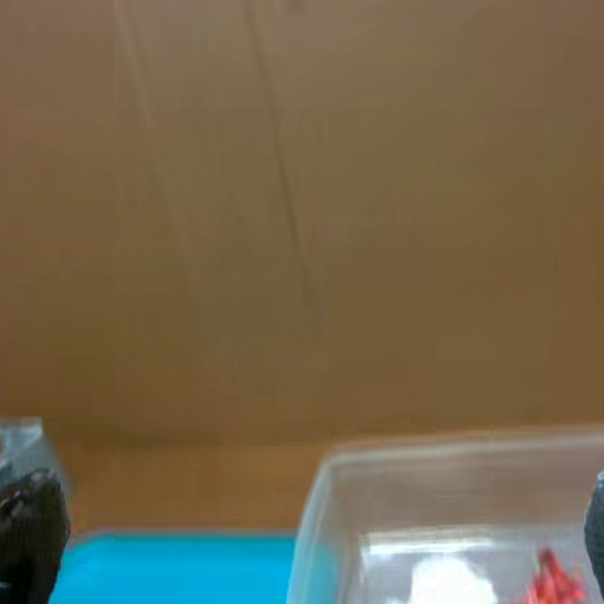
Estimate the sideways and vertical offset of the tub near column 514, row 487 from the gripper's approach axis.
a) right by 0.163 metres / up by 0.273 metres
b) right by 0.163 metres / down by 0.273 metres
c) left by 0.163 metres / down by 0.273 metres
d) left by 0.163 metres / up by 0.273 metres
b) right by 0.163 metres / down by 0.273 metres
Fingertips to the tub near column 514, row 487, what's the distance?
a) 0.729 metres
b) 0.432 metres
b) 0.432 metres
